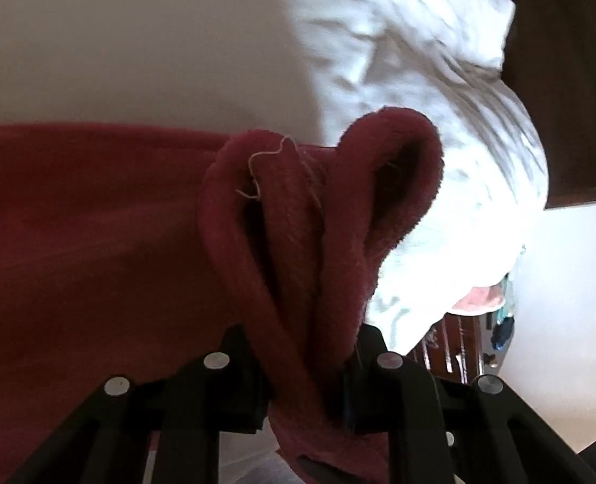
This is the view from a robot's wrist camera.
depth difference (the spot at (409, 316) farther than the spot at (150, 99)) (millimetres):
221
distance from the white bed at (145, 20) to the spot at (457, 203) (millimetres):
443
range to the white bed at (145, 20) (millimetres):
220
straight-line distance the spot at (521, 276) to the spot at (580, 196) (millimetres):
433
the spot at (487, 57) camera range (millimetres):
639
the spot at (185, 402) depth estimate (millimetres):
66
